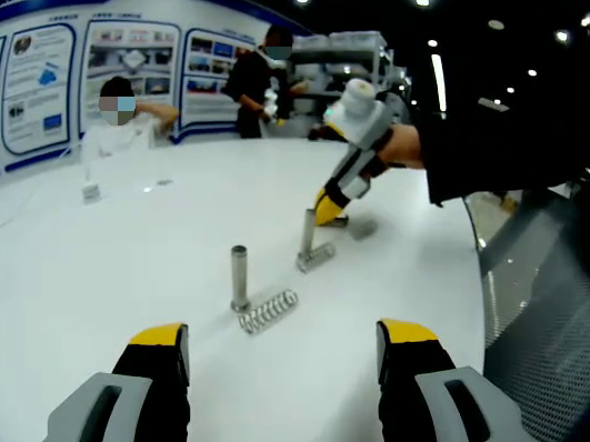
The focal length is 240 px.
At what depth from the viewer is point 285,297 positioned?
0.644ft

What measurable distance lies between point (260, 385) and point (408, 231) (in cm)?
33.0

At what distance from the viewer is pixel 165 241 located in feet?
0.845

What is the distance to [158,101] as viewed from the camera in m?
1.676

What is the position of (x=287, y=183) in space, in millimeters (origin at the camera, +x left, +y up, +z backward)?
(17, 84, -528)

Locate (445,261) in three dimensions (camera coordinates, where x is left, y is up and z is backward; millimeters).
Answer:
(-215, -58, -284)

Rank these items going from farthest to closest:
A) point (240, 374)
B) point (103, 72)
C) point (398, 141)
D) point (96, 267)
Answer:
point (103, 72) → point (398, 141) → point (96, 267) → point (240, 374)

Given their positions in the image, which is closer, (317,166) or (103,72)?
(317,166)

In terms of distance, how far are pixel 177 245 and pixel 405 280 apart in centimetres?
26.7

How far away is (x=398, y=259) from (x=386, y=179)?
1.584 feet

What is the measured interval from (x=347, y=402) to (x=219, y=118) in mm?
2618

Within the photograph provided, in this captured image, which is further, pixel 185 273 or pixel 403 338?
pixel 185 273

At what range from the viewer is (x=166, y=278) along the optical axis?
0.201 metres

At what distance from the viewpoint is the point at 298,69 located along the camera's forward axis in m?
2.752

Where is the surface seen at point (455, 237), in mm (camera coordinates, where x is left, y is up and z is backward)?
(-297, -31, -363)

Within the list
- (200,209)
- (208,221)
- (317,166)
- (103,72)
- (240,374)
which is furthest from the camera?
(103,72)

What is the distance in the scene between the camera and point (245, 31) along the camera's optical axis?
6.570 feet

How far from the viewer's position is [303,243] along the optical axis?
0.255 meters

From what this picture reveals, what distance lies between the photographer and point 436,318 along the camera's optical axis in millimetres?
187

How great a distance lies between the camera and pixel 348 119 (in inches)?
10.19

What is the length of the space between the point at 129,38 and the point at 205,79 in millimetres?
935

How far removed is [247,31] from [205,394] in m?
3.016

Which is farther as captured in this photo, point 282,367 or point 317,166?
point 317,166
